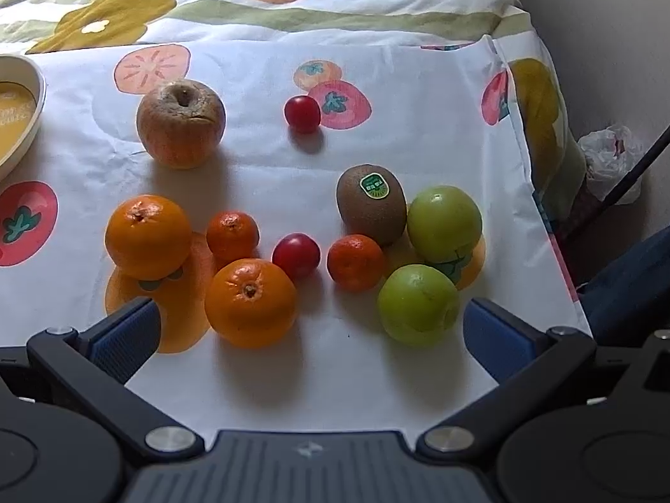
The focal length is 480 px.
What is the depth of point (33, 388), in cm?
7.7
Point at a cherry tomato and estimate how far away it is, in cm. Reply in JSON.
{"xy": [296, 253], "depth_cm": 31.9}
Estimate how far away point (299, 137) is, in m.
0.408
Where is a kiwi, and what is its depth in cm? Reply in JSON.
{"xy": [370, 198], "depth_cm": 33.1}
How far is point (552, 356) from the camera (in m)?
0.077
